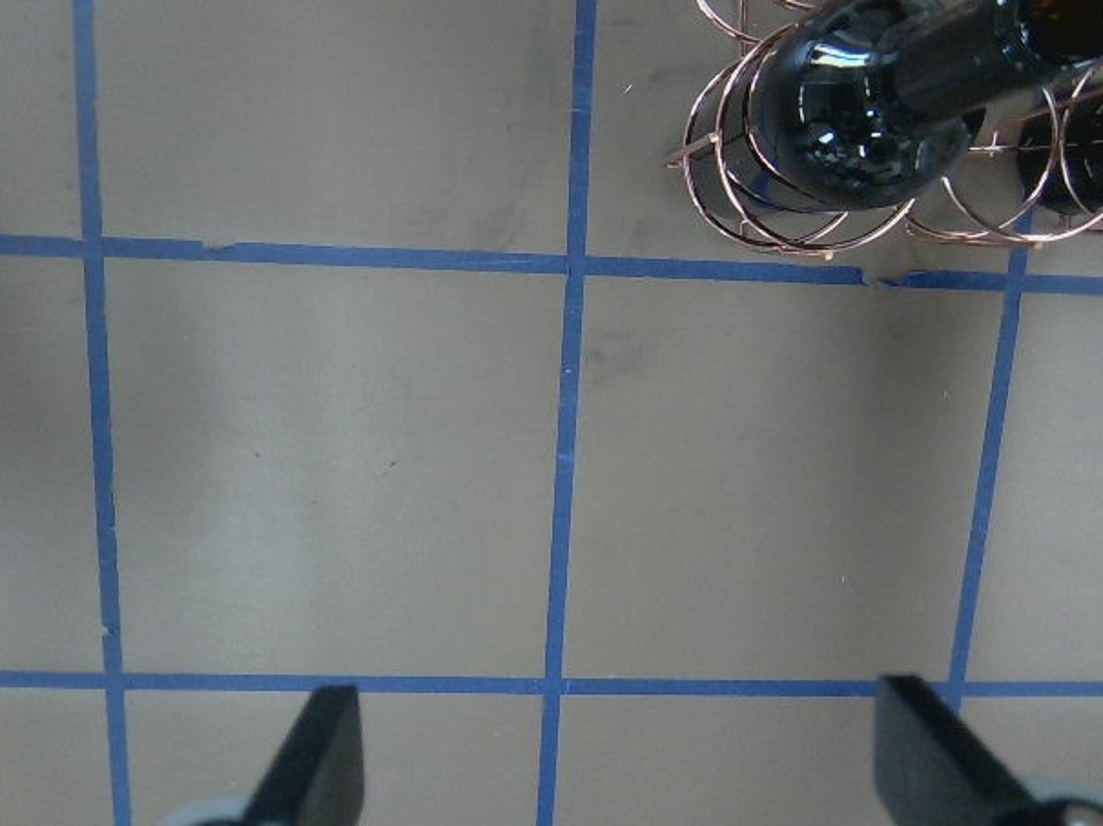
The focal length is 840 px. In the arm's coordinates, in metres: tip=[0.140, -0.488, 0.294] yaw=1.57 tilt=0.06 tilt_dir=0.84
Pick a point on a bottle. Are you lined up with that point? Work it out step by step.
Bottle: pixel (863, 106)
Going straight down, the gripper lands at: (548, 424)
Error right in the image: about 0.091 m
Error up in the image: about 0.129 m
Image right, in the arm's axes = (cos(yaw), sin(yaw)) = (cos(1.57), sin(1.57)) = (0.001, 1.000)
Image up, in the arm's axes = (-sin(yaw), cos(yaw)) = (-1.000, 0.001)
Move = error right * image right + error up * image up = 0.091 * (0.001, 1.000) + 0.129 * (-1.000, 0.001) = (-0.129, 0.091) m
Goal = tip + move = (0.140, -0.488) + (-0.129, 0.091) = (0.011, -0.397) m
Length of the move = sqrt((-0.129)^2 + 0.091^2) = 0.158 m
Lined up (within 0.02 m)? 0.158 >= 0.02, so no
